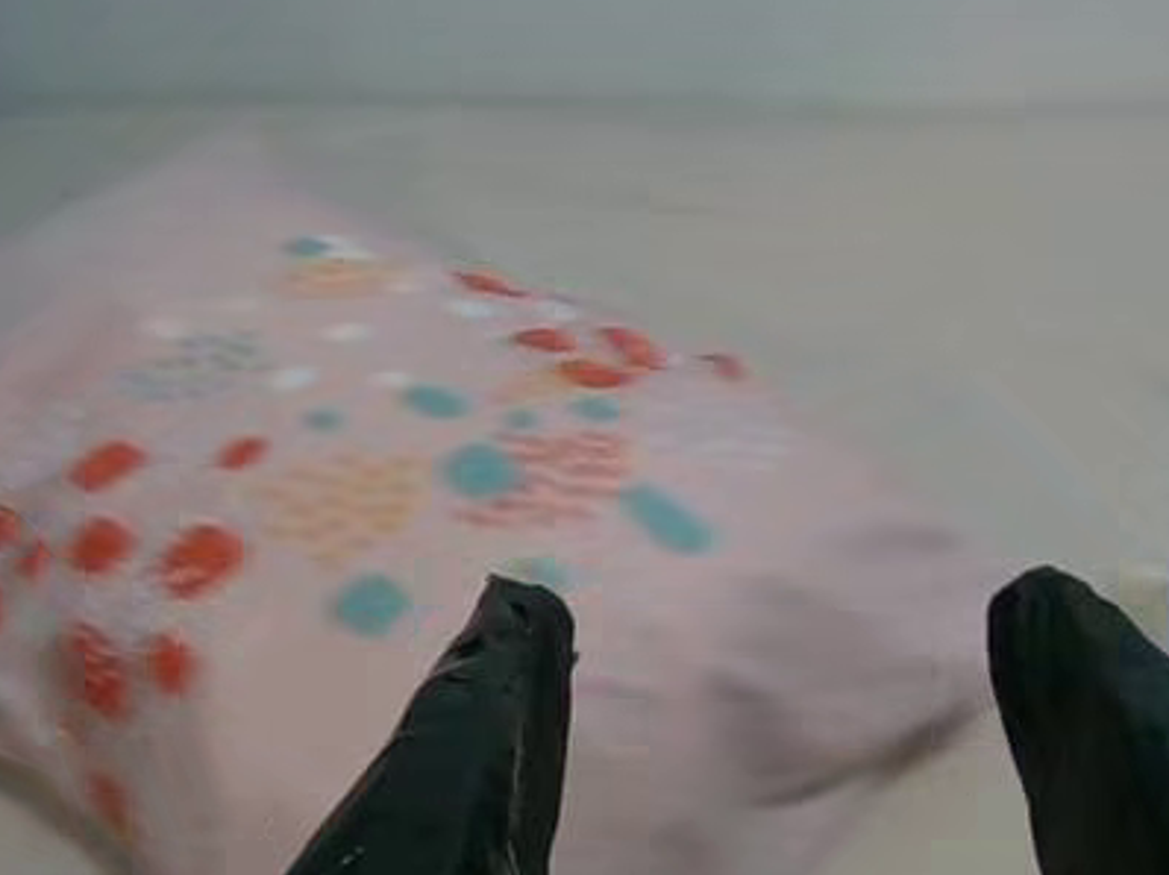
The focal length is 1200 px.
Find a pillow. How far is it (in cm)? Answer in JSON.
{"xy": [163, 532], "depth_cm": 46.5}
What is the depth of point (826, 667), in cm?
47.9
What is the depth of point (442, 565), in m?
0.44
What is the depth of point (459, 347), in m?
0.54
